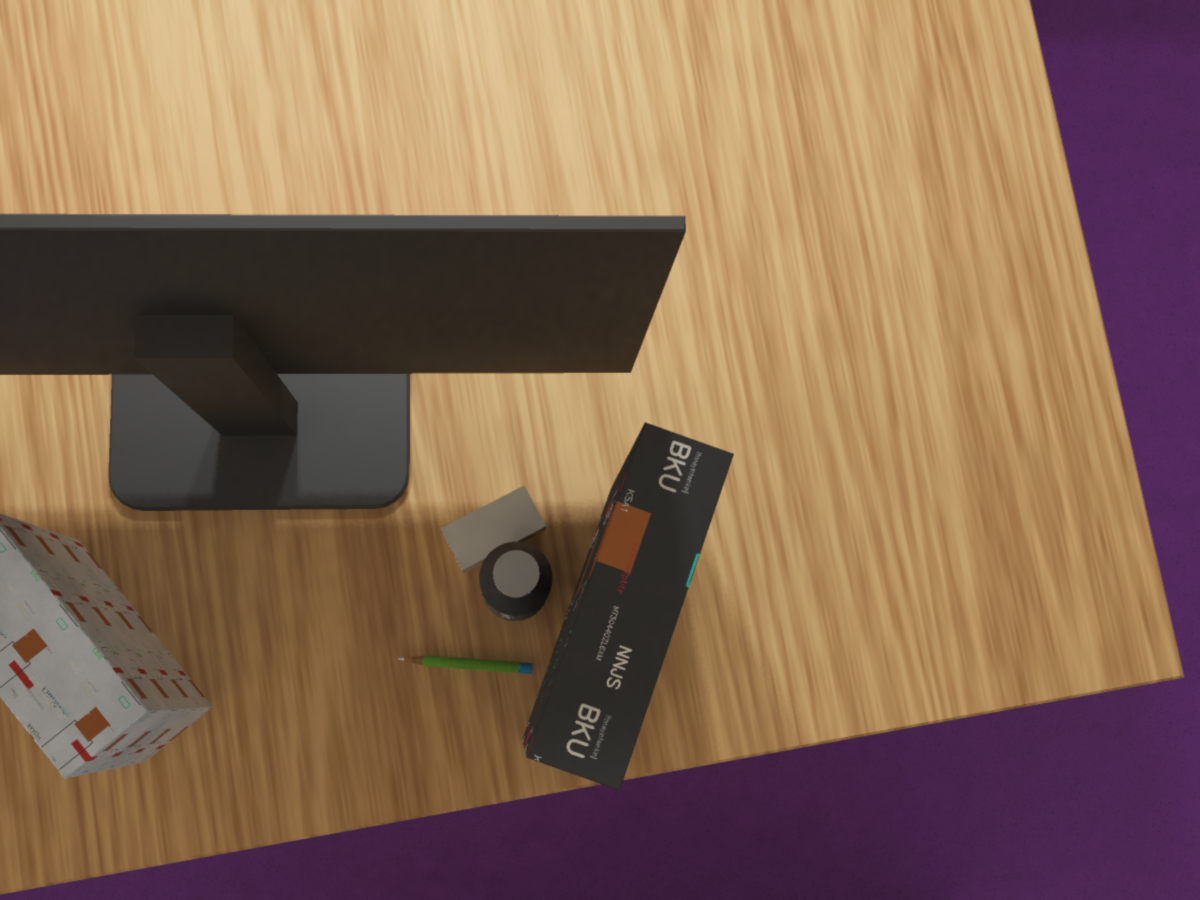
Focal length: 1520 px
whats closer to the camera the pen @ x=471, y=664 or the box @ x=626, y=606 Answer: the box
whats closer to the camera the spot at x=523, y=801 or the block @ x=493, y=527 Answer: the block @ x=493, y=527
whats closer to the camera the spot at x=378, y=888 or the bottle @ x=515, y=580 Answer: the bottle @ x=515, y=580
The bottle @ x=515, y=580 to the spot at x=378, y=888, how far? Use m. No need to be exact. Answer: 1.09 metres
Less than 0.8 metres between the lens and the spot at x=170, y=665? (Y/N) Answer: N
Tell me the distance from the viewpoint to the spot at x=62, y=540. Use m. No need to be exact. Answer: 1.06 metres
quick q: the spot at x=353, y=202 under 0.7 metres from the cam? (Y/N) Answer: N
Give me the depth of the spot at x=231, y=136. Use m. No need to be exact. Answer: 1.17 metres
